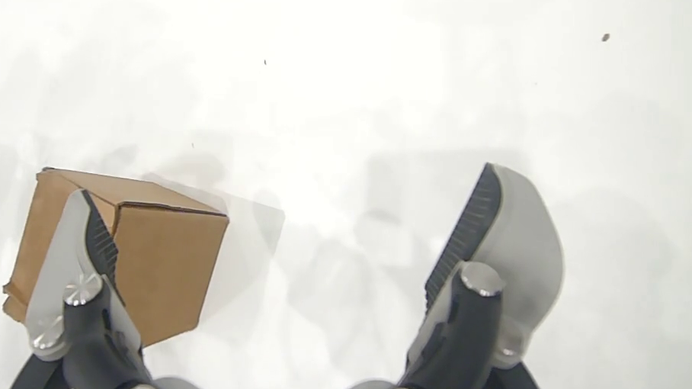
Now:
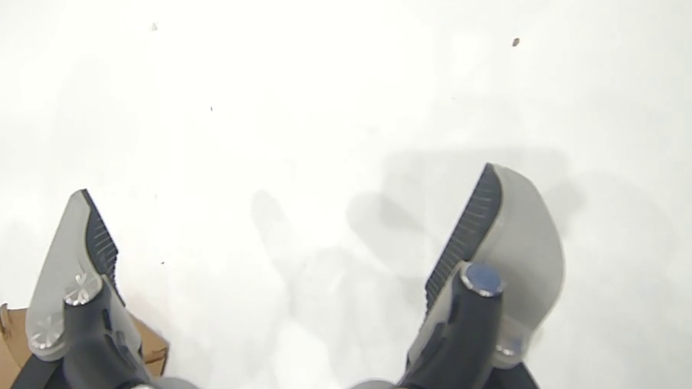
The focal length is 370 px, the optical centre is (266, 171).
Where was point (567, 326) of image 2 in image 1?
[604, 324]
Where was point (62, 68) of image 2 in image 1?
[86, 5]
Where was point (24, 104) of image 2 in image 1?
[38, 39]
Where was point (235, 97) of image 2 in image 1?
[286, 62]
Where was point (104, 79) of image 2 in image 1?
[135, 24]
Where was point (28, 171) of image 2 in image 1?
[39, 110]
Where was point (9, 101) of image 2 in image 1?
[21, 33]
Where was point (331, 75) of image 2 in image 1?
[396, 53]
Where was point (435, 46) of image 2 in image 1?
[514, 39]
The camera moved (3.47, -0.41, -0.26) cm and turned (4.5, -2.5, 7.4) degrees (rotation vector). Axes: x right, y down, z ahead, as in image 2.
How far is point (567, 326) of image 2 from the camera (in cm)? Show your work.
Same point in image 1: (604, 324)
Lens distortion: too large to triangulate
Depth by eye ~ 12.9 cm
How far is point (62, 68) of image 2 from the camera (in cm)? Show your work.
Same point in image 1: (86, 5)
Lens distortion: too large to triangulate
Depth by eye ~ 38.9 cm
